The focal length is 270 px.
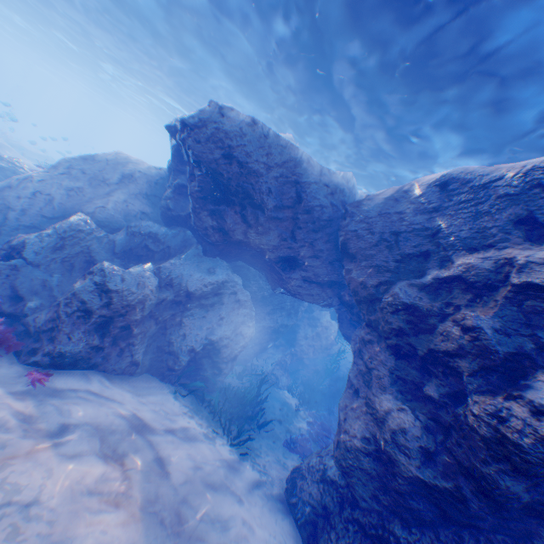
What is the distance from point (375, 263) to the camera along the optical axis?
623 centimetres

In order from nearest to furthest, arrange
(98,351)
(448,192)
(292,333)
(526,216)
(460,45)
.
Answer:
1. (526,216)
2. (448,192)
3. (98,351)
4. (460,45)
5. (292,333)

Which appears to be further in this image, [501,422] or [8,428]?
[8,428]

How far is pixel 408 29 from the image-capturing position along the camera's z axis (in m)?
7.11

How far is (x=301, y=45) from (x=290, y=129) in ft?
25.5

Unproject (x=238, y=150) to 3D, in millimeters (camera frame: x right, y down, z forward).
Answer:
(-807, -2932, 6539)

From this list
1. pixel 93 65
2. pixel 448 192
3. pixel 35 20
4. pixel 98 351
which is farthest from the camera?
pixel 93 65

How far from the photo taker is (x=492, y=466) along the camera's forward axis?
338cm

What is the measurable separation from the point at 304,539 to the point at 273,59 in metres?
15.6

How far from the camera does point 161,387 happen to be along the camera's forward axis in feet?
24.8

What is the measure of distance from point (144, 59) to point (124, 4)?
639 centimetres

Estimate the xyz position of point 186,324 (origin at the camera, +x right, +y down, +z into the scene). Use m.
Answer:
(-2.56, 1.56, 8.14)

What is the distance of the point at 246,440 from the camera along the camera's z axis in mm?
7539

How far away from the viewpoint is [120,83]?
1198 inches

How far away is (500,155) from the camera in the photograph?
9727 mm

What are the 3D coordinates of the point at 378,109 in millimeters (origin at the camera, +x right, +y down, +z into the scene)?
(4250, -6485, 10836)

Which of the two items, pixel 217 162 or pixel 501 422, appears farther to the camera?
pixel 217 162

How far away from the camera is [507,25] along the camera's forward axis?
5.88 metres

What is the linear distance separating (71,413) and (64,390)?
0.68 metres

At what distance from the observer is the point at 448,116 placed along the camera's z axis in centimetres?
927

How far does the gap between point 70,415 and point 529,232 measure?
8.17 m

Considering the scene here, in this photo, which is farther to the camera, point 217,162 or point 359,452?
point 217,162

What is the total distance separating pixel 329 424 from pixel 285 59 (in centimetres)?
1573
